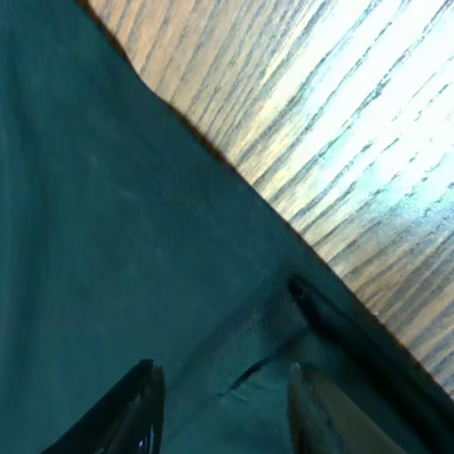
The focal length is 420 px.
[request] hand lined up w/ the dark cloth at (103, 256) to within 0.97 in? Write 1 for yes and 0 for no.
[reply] 0
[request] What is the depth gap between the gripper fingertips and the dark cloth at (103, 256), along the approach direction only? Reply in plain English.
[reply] Looking down the gripper's axis, the fingertips are behind the dark cloth at (103, 256) by 9.4 cm.
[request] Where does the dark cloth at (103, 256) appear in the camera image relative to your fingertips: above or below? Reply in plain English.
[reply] The dark cloth at (103, 256) appears above the fingertips in the camera image.
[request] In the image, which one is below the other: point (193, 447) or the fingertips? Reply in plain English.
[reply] In the image, point (193, 447) is below the fingertips.
